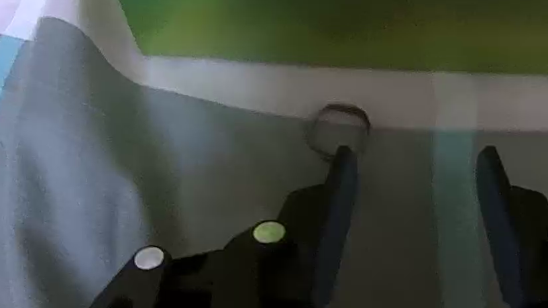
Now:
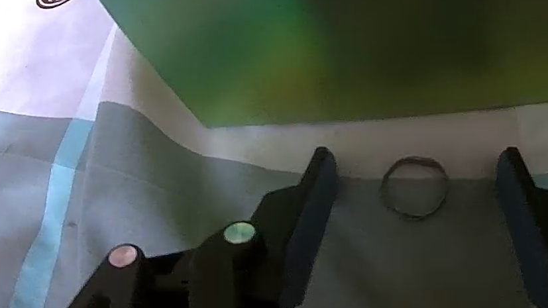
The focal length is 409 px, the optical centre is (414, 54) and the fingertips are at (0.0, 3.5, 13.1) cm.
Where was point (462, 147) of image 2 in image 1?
[382, 100]
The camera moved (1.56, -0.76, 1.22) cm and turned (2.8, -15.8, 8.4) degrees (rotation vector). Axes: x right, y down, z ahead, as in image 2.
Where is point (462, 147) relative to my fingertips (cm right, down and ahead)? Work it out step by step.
Match in image 1: (382, 100)
Lens distortion: small
With the camera's turn undone = (382, 100) rotated by (-2.8, 15.8, -8.4) degrees = (505, 117)
Disparity in x = 505 - 462 = 43 px
Pixels from centre = 505 - 414 = 91 px
Depth = (focal length · move right - pixels from centre · move ahead) / disparity = (409 · 1.56 - 91 · 1.22) / 43 = (638.04 - 111.02) / 43 = 527.02 / 43 = 12.3 cm
Right of the camera = (x - centre x) · depth / focal length = (462 - 414) · 12.3 / 409 = 1.4 cm
Down from the camera = (y - centre y) · depth / focal length = (147 - 54) · 12.3 / 409 = 2.8 cm
Offset = (right, down, depth) - fingertips = (1.4, 2.8, 12.3) - (0.0, 3.5, 13.1) = (1.4, -0.7, -0.8) cm
Between the fingers? yes
